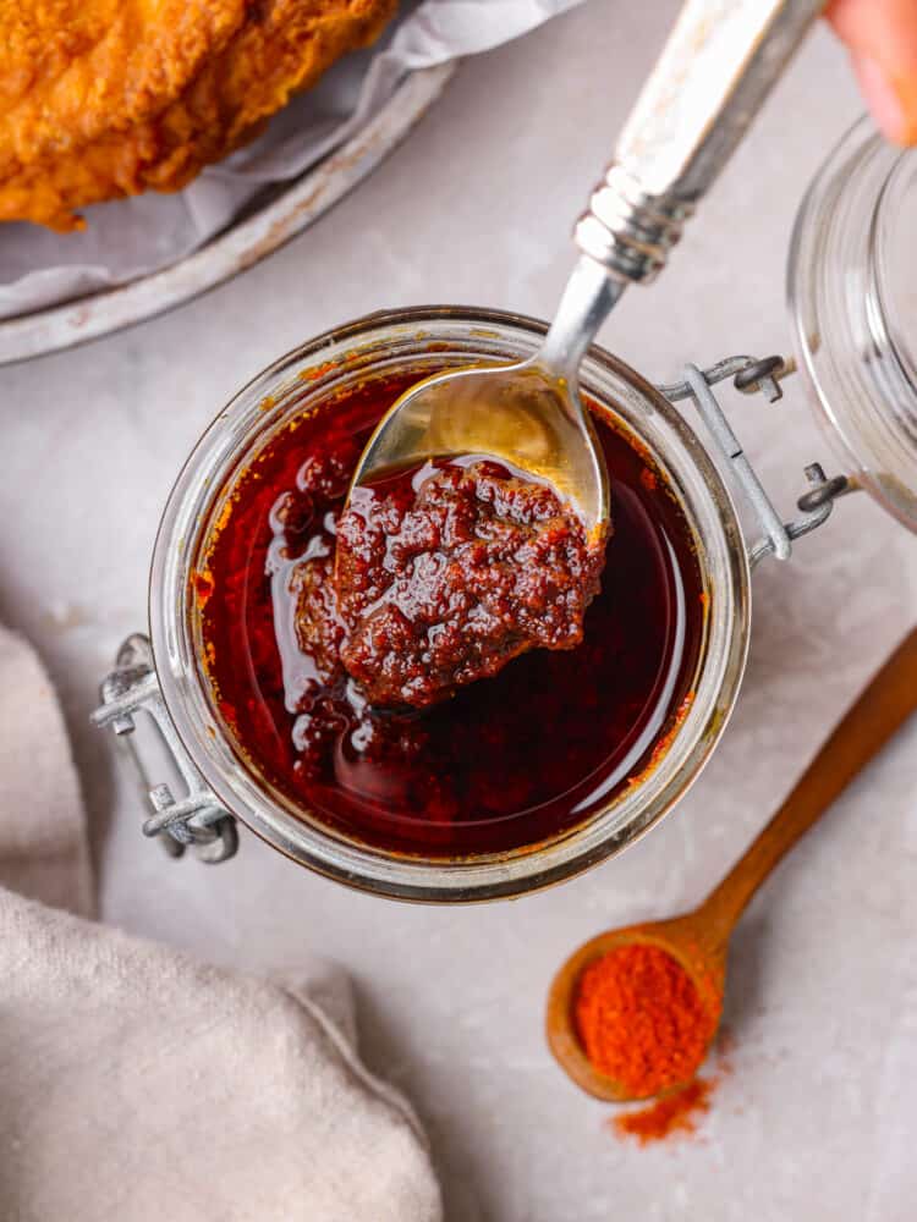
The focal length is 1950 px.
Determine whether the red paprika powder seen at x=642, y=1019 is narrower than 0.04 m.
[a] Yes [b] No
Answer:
[a] Yes
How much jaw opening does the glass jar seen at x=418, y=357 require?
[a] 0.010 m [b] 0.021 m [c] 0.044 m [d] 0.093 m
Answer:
[d] 0.093 m
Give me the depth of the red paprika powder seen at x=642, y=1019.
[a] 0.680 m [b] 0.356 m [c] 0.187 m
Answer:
[b] 0.356 m
